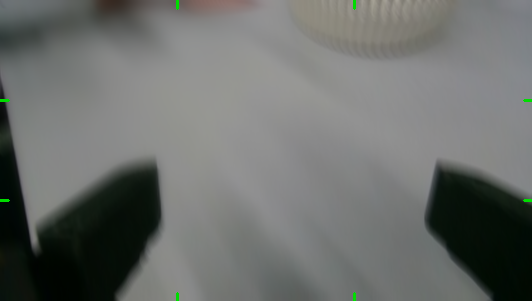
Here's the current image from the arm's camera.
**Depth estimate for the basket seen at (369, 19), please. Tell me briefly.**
About 20.3 cm from the camera.

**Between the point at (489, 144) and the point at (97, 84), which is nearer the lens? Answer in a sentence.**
The point at (489, 144) is closer to the camera.

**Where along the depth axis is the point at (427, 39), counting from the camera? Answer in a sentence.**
It's about 22.4 cm away.

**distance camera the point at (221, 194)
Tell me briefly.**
16.4 cm.

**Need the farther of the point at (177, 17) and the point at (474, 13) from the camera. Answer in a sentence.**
That's the point at (177, 17).

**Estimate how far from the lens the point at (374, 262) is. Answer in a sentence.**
The camera is 13.0 cm from the point at (374, 262).

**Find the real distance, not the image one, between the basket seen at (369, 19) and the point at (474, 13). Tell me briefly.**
Approximately 11.7 cm.

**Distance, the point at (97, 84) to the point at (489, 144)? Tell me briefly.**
Around 30.8 cm.

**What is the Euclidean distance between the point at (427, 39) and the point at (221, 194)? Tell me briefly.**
Straight line: 20.8 cm.

